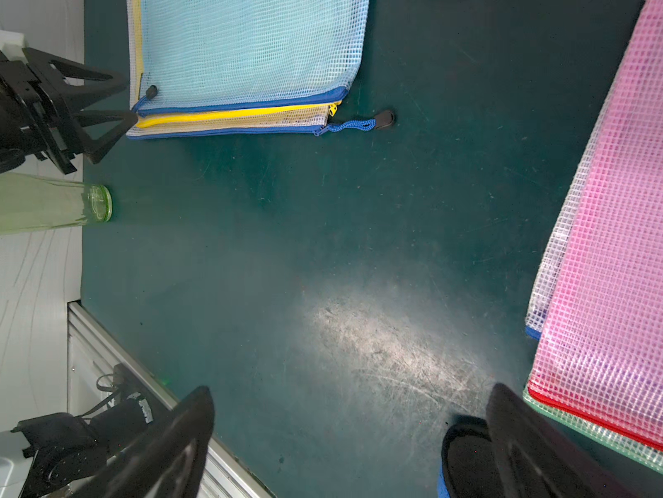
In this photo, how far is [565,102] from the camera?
177mm

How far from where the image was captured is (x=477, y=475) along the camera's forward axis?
0.700ft

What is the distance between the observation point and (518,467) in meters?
0.08

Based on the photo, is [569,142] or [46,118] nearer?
[569,142]

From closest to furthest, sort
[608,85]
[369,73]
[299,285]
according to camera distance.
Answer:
[608,85] → [369,73] → [299,285]

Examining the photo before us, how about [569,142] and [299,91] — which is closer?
[569,142]

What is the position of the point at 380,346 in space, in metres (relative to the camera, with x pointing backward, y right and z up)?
(-0.260, 0.046, -0.084)

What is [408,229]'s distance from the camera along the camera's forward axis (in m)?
0.24

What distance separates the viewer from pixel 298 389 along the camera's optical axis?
31.6cm

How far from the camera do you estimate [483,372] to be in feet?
0.71

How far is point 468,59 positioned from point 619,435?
26.1 cm

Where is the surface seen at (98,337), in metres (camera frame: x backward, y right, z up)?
(-0.553, -0.447, -0.158)

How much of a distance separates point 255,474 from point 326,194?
1.132 feet

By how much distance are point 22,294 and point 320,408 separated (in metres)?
0.62

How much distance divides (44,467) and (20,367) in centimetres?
36.4

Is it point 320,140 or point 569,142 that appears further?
point 320,140

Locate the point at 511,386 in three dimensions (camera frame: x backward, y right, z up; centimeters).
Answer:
(-20.9, 13.8, -9.7)

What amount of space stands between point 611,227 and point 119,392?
26.20 inches

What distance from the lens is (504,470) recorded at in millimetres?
83

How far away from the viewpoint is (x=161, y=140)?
40.2 centimetres

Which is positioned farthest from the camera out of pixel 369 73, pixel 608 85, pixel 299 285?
pixel 299 285

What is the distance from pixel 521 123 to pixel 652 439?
0.20 metres

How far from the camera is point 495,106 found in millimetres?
197
